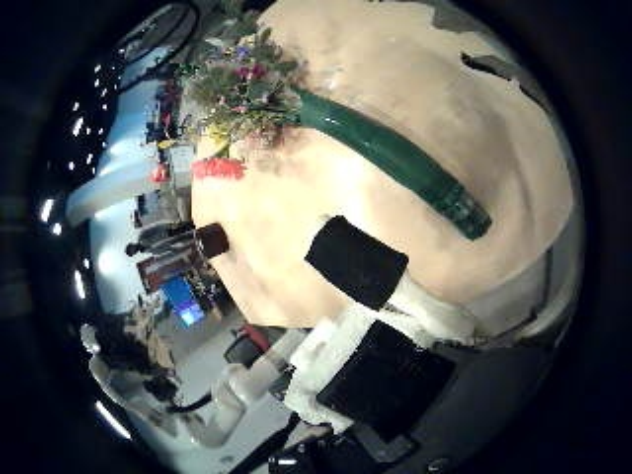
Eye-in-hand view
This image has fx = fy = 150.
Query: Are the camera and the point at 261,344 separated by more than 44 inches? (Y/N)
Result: Y
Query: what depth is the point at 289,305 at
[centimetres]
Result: 38.2 centimetres
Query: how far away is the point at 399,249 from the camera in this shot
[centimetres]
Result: 17.4 centimetres
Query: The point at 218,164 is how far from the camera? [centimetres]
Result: 14.1 centimetres
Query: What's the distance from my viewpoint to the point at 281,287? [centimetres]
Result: 37.1 centimetres
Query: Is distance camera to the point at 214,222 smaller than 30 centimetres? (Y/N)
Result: N
